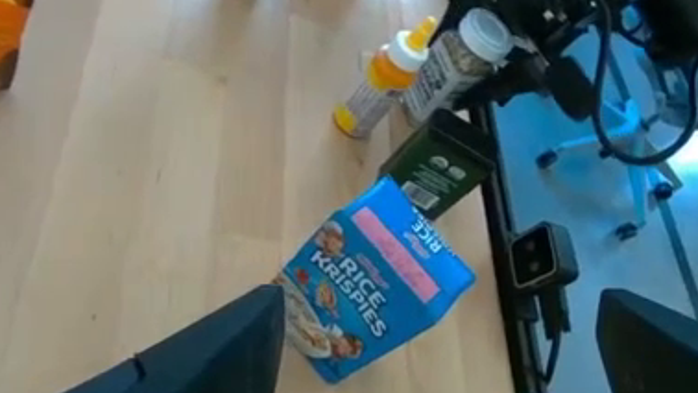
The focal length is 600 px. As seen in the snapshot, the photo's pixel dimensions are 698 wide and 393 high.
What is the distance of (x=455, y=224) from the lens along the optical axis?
496mm

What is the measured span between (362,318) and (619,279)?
182.9cm

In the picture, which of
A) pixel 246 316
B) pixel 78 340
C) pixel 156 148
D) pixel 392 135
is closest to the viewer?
pixel 246 316

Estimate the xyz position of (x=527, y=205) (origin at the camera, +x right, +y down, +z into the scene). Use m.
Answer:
(0.567, 0.029, 1.866)

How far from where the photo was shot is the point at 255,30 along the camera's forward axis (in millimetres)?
497

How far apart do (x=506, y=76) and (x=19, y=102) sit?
0.339 meters

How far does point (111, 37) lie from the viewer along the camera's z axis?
0.427 metres

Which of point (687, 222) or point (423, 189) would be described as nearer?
point (423, 189)

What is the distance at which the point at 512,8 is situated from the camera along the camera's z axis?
0.415 m

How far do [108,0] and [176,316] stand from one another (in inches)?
9.46

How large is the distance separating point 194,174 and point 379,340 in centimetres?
17.3

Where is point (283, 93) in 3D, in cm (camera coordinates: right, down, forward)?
(-5.1, -8.1, 47.7)

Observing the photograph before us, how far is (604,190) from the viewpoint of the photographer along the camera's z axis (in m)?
2.117

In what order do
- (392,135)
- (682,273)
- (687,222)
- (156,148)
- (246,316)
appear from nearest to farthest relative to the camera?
(246,316)
(156,148)
(392,135)
(682,273)
(687,222)

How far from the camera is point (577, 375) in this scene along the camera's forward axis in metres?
1.587

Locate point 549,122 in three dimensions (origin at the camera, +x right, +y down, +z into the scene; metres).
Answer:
(0.743, -0.273, 2.172)

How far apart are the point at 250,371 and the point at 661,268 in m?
2.288

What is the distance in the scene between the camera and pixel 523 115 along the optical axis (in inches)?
82.82

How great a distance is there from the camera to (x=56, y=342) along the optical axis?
0.315 meters

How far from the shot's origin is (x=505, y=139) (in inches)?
78.23

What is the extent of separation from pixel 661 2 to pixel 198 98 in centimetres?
33.7

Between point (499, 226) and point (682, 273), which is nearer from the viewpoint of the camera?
point (499, 226)

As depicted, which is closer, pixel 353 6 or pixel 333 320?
pixel 333 320
